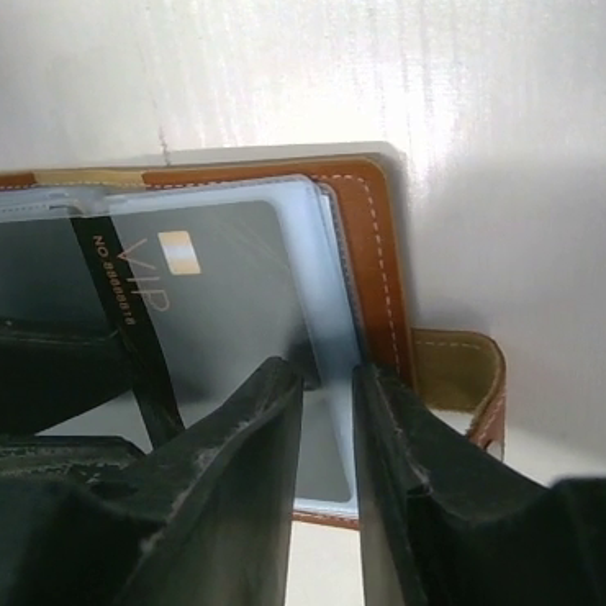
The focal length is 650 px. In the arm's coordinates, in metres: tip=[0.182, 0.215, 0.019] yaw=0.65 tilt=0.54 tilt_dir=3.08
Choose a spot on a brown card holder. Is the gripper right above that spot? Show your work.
Brown card holder: pixel (456, 367)
Going straight down, the gripper lands at: (330, 367)
Error right in the image ≈ 0.028 m
Error up in the image ≈ 0.005 m
Image right, in the arm's axes = (cos(yaw), sin(yaw)) = (cos(0.65), sin(0.65)) = (0.796, 0.605)
Image up, in the arm's axes = (-sin(yaw), cos(yaw)) = (-0.605, 0.796)
Move = error right × image right + error up × image up = 0.028 × (0.796, 0.605) + 0.005 × (-0.605, 0.796) = (0.019, 0.021) m
Goal = tip + move = (0.182, 0.215) + (0.019, 0.021) = (0.201, 0.236) m
Distance to move = √(0.019² + 0.021²) = 0.028 m
Lined up (within 0.02 m)? 0.028 ≥ 0.02, so no
